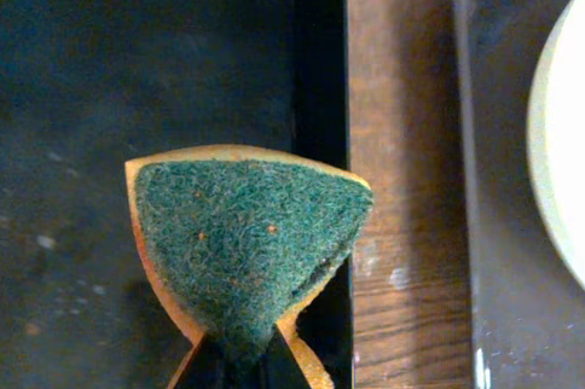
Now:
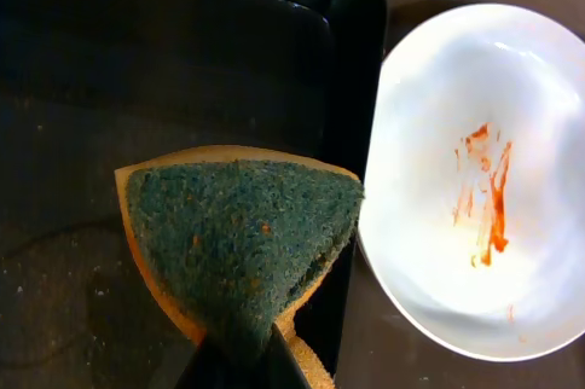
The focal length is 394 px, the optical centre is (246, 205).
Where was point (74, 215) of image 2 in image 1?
[136, 292]
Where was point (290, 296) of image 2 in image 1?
on the gripper
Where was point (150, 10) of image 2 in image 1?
[177, 14]
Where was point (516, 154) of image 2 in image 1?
out of view
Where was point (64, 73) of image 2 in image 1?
[91, 119]
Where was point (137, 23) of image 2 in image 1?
[164, 35]
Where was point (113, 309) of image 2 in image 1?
out of view
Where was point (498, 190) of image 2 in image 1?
out of view
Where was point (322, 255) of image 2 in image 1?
on the gripper
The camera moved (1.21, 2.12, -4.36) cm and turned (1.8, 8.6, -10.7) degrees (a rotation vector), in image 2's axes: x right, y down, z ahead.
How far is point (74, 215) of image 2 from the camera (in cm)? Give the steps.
In image 1: (136, 292)
Lens distortion: small
Without the rotation = (136, 292) rotated by (-1.8, -8.6, 10.7) degrees = (51, 281)
Shift in y = 281 − 215 = 66 px
Pixels from centre = 281 − 205 = 76 px
Depth = (focal length × move down − pixels from centre × move ahead) ÷ shift = (394 × 2.12 − 76 × (-4.36)) ÷ 66 = (835.28 − (-331.36)) ÷ 66 = 1166.64 ÷ 66 = 17.7 cm
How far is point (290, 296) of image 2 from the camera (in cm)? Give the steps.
In image 1: it moves with the camera, so can't triangulate
Depth ≈ 8.4 cm
